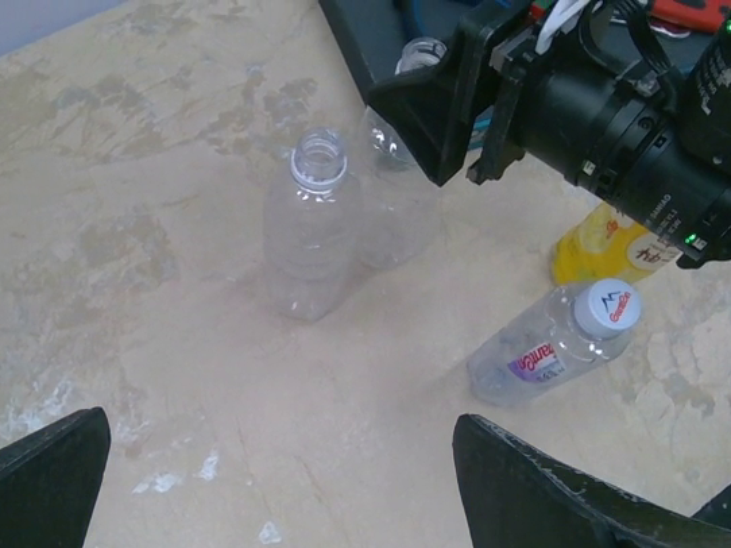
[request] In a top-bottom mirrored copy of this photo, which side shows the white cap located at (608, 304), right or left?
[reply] Right
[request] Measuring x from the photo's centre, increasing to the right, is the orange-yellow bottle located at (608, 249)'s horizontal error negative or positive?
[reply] Positive
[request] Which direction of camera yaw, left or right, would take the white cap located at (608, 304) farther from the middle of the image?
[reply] Left
